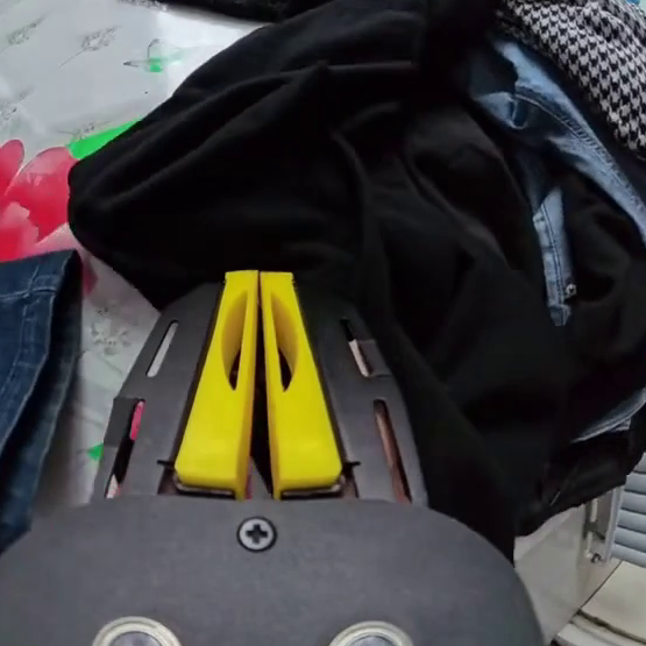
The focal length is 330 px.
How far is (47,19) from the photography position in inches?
6.45

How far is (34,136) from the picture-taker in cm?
15.9

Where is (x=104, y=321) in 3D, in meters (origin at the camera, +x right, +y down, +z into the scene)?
(-0.123, 0.002, 0.157)

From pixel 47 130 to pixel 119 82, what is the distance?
74 mm

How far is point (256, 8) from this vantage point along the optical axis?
0.698 ft

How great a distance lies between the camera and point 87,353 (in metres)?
0.153

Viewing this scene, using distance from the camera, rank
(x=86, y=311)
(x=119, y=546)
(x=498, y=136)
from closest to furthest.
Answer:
(x=119, y=546)
(x=86, y=311)
(x=498, y=136)

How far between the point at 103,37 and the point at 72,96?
0.085 metres

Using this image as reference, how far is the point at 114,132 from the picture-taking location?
0.179m

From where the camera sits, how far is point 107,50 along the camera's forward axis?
0.182 m

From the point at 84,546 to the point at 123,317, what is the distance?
0.148 meters

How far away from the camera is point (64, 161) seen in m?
0.166

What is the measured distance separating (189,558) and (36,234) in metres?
0.227

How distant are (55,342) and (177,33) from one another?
0.950 feet

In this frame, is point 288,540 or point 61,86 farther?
point 61,86

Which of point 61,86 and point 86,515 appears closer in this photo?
point 86,515

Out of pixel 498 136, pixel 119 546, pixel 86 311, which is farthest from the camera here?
pixel 498 136

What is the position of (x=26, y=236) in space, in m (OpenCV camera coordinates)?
(-0.200, -0.055, 0.154)

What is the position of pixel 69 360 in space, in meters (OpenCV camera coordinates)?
(-0.141, 0.026, 0.147)

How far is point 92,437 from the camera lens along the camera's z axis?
151mm

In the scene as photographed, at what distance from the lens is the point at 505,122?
9.34 inches

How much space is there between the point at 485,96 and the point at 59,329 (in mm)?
383

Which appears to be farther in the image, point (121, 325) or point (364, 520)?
point (121, 325)
